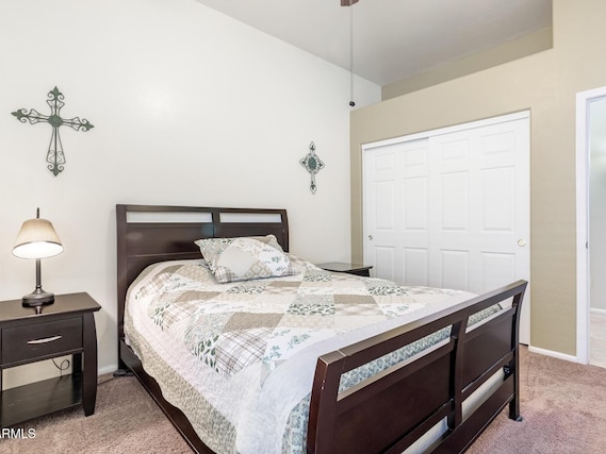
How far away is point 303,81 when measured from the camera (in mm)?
3764

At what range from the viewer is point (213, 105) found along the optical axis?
3053mm

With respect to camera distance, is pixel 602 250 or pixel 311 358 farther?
pixel 602 250

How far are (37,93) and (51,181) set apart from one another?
576 millimetres

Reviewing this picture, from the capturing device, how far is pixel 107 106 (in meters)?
2.50

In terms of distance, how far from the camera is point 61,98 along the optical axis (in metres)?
2.32

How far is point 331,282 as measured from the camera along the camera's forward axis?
7.62 feet

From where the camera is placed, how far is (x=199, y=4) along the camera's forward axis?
2.95m

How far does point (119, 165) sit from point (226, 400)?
80.3 inches

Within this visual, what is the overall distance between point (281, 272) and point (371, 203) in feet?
6.50

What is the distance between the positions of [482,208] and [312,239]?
5.68 ft

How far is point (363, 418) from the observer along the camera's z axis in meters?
1.04

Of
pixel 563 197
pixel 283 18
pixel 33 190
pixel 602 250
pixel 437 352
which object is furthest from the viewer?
pixel 602 250

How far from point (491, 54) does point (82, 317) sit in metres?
4.48

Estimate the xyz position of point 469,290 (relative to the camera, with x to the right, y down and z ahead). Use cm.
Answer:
(160, 62, 333)

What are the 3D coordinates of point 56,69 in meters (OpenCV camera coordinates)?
(-1.65, -1.06, 2.30)

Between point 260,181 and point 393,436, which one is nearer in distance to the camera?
point 393,436

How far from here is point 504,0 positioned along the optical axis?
2965mm

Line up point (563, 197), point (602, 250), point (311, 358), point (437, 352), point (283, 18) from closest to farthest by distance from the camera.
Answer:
point (311, 358)
point (437, 352)
point (563, 197)
point (283, 18)
point (602, 250)

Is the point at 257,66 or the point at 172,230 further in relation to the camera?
the point at 257,66

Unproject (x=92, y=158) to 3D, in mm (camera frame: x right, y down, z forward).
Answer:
(-1499, -484, 2442)

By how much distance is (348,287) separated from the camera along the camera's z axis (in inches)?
84.2

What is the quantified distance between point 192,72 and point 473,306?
276cm
